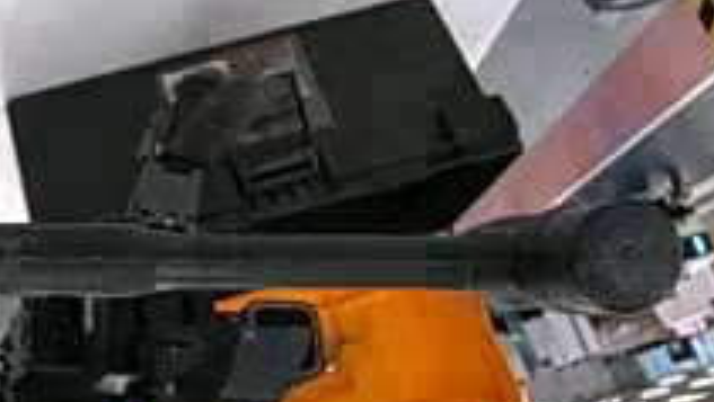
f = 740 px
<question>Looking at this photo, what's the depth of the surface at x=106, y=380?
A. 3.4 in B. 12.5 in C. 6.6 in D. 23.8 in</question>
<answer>B.</answer>
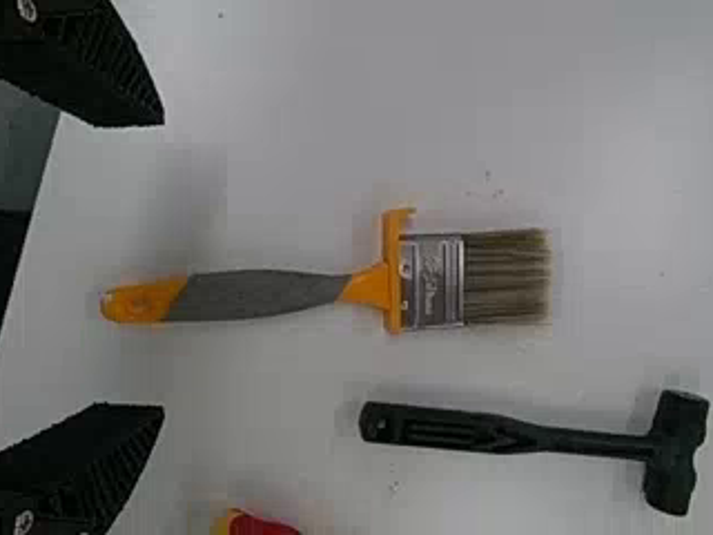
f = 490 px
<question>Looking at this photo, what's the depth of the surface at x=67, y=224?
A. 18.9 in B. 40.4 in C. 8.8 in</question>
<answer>C.</answer>
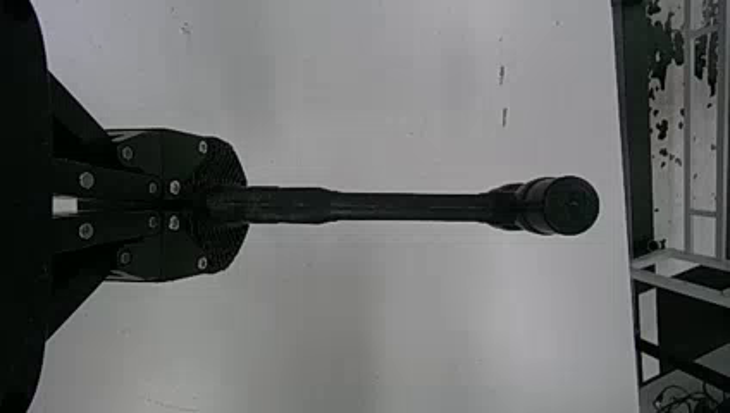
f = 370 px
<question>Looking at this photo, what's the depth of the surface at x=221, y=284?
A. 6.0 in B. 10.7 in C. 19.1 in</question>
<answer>B.</answer>
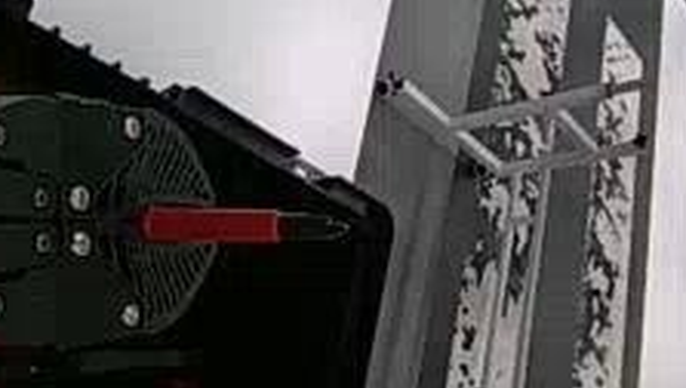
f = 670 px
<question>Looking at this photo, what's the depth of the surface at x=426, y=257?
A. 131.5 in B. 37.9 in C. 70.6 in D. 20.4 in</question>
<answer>C.</answer>
